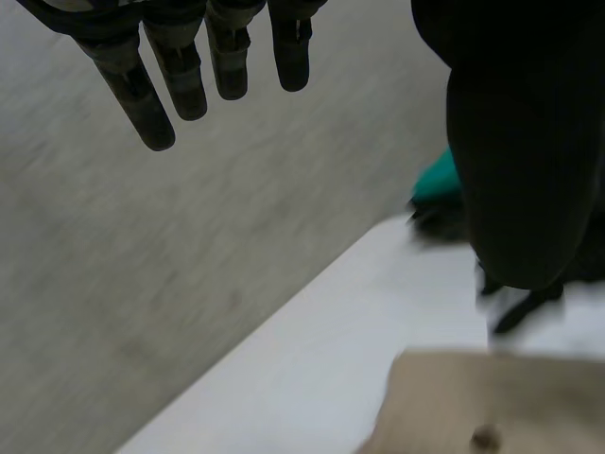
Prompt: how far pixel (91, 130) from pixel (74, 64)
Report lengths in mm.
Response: 103

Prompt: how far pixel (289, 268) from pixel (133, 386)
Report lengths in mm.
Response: 344

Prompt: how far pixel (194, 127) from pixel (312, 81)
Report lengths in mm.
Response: 334

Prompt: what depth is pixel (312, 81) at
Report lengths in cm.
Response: 86.3

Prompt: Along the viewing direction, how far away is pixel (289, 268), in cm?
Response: 75.8

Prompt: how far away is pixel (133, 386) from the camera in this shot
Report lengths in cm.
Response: 55.4

